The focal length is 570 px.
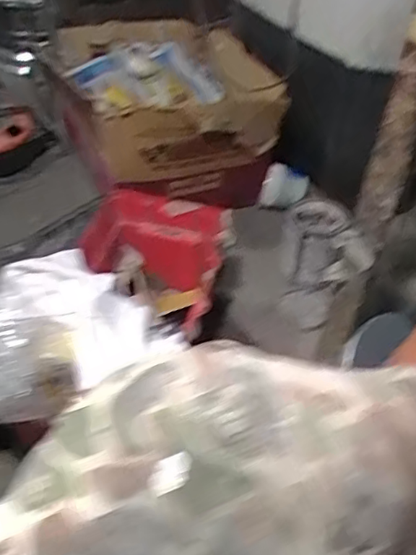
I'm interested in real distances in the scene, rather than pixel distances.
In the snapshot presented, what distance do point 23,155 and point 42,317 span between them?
63.6cm

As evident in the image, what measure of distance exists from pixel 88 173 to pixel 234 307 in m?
0.534

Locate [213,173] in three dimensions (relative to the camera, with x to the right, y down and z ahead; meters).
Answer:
(0.010, -0.197, 1.083)

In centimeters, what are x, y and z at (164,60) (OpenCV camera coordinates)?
(-9.2, -45.6, 120.5)

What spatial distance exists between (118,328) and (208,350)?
1.353ft

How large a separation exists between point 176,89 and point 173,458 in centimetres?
110.2

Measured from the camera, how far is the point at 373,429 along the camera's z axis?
270 millimetres

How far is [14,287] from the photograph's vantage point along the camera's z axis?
2.323 feet

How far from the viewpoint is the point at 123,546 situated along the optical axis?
0.699ft

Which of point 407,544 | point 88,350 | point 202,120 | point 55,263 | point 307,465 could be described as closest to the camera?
point 307,465

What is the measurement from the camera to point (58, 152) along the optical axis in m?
1.227

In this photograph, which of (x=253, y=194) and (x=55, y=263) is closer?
(x=55, y=263)

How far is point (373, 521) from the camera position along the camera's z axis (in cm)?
25.4

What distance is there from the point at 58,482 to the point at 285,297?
0.801 m

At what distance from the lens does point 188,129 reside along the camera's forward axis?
0.978 metres

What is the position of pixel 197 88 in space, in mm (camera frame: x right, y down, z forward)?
(-23, -410, 1242)

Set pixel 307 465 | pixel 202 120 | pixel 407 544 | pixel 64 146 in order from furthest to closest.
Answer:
pixel 64 146 > pixel 202 120 > pixel 407 544 > pixel 307 465

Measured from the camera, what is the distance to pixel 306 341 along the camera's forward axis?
3.060 ft

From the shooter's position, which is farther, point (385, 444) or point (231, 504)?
point (385, 444)

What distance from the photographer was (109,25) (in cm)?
124.2

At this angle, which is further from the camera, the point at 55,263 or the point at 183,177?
the point at 183,177

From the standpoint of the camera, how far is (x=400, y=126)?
560mm

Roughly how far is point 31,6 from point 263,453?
4.452 feet
